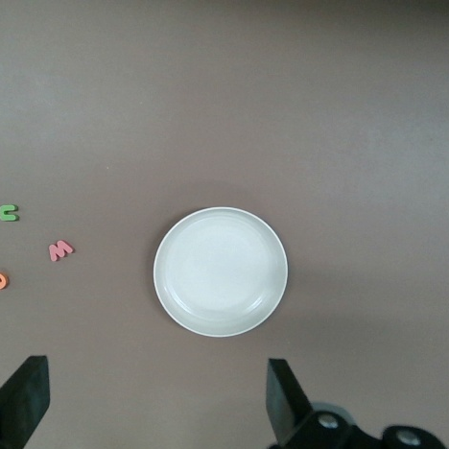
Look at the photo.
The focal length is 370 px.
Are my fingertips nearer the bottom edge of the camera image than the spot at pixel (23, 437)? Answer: No.
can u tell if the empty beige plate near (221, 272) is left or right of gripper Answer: From what I can see, right.
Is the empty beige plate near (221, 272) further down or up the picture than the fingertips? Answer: The empty beige plate near (221, 272) is further up in the picture.
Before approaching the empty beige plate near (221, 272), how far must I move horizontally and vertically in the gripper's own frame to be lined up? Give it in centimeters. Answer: Shift 6.9 centimeters to the right and 5.0 centimeters down.
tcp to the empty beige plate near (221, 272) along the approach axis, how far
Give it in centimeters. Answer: 40.0 centimeters or so.
